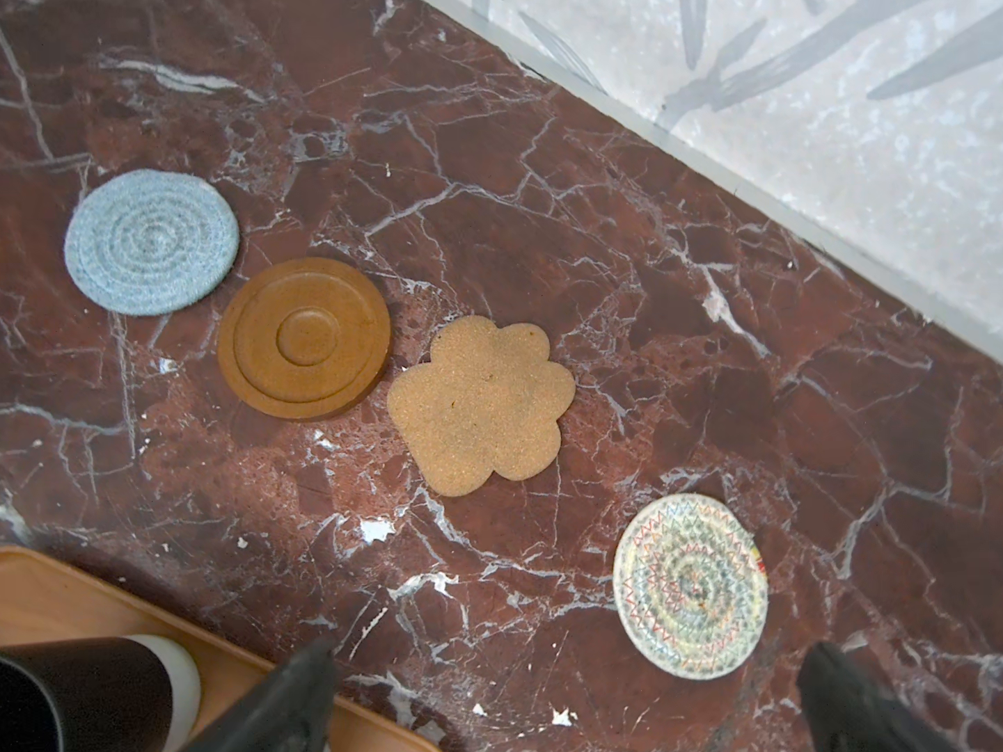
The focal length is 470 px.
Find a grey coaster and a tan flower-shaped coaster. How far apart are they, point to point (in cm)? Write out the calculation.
Grey coaster: pixel (154, 229), depth ≈ 32.9 cm
Tan flower-shaped coaster: pixel (478, 403), depth ≈ 32.5 cm
Difference in the image plane ≈ 25.4 cm
Depth difference = 32.9 - 32.5 = 0.4 cm
Distance = √(difference in the image plane² + depth difference²) = √(25.4² + 0.4²) = 25.4 cm
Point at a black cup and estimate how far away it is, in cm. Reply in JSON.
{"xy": [37, 723], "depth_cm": 23.1}
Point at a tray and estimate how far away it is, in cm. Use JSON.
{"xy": [5, 597], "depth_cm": 26.3}
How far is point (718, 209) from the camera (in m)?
0.406
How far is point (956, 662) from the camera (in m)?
0.326
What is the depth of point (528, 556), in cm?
30.8
